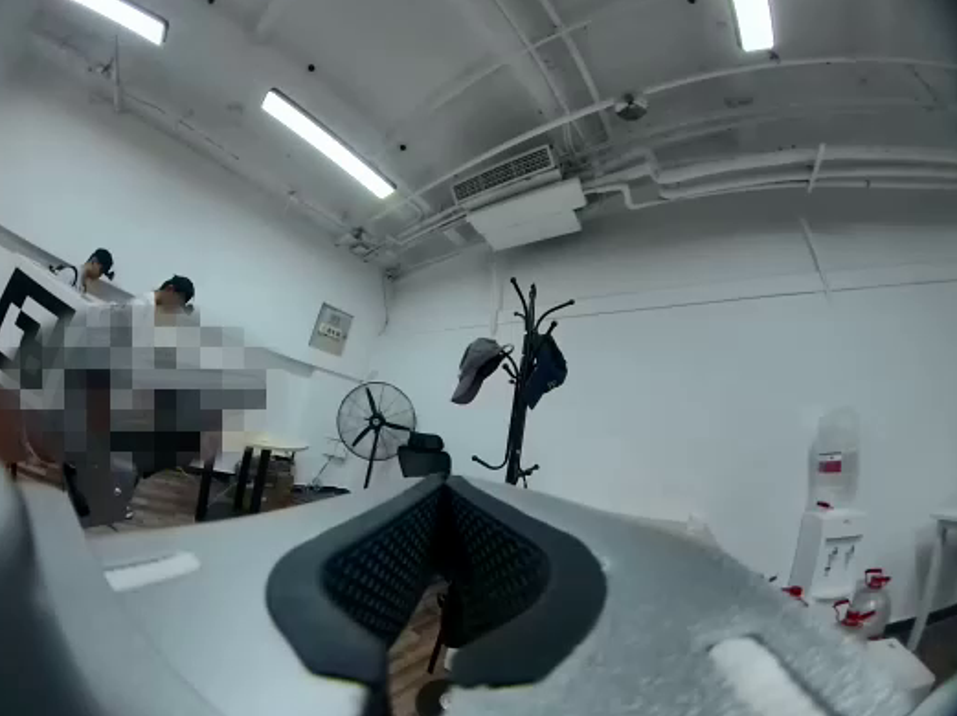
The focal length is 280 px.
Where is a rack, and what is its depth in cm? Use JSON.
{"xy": [520, 371], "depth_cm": 96.2}
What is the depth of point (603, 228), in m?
2.11
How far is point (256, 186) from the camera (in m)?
2.41
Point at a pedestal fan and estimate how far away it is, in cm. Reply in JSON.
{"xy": [377, 417], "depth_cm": 255.2}
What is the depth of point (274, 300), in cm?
262.4
